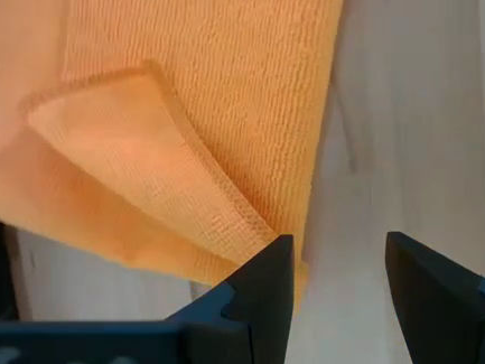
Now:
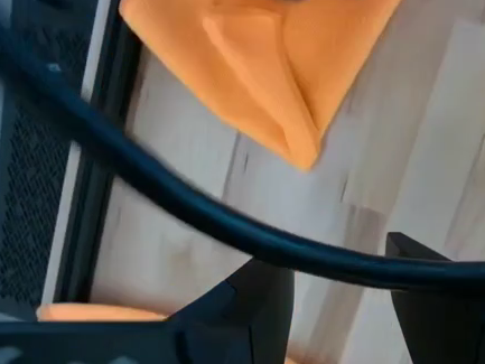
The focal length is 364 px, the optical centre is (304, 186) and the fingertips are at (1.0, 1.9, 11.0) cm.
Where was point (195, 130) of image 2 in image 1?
[102, 286]
